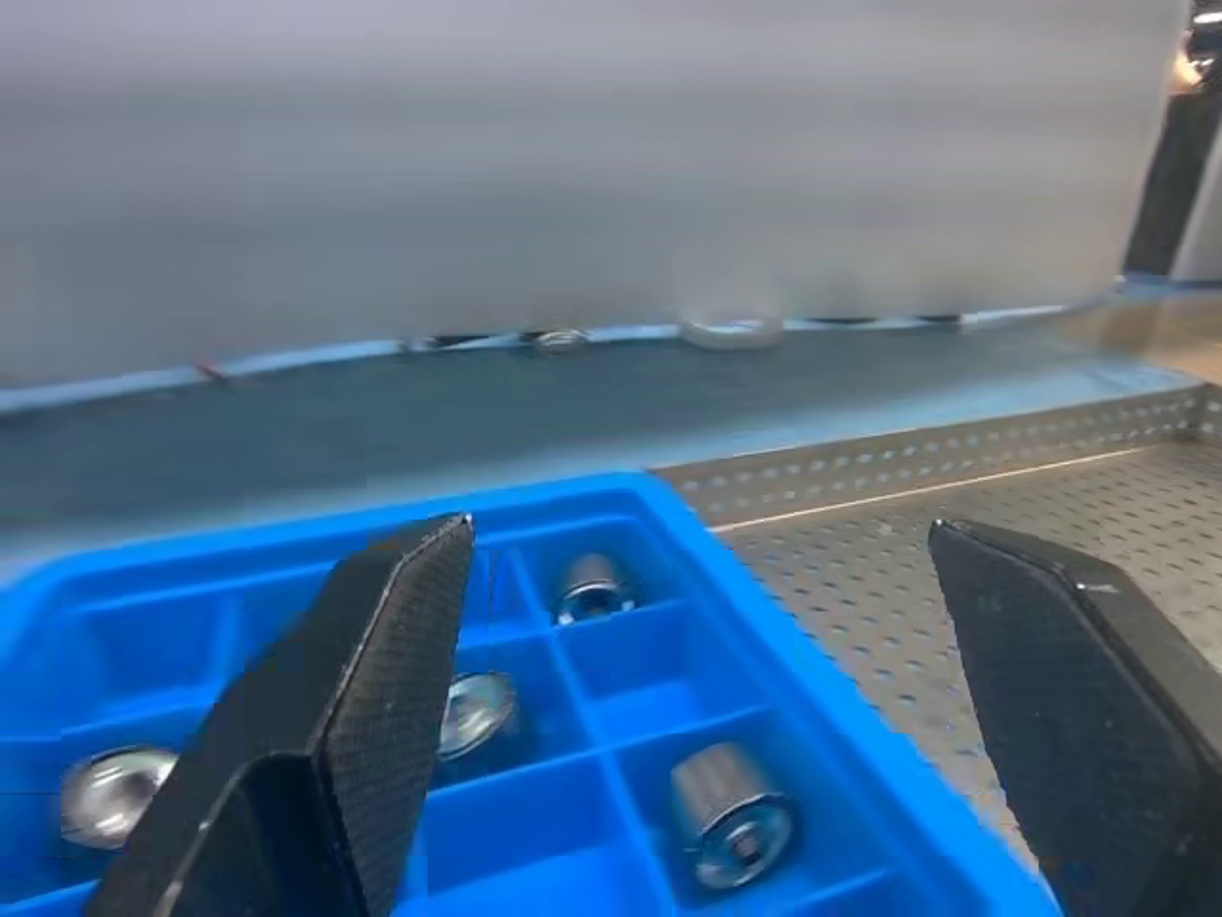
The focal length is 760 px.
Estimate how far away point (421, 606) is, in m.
0.085
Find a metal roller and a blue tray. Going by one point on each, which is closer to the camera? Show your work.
Metal roller: at (736, 822), depth: about 19.6 cm
Blue tray: at (121, 640), depth: about 25.1 cm
Depths: 19.6 < 25.1
Answer: metal roller
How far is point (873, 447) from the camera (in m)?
0.409
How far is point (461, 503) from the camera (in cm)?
29.2
